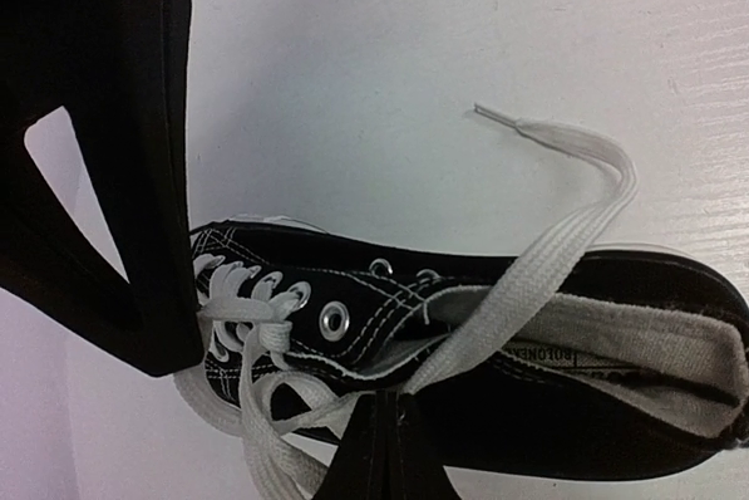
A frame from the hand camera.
I need to know whether the shoe at pixel [567, 361] is less than 1 inch from the hand's fingertips. Answer yes or no.

no

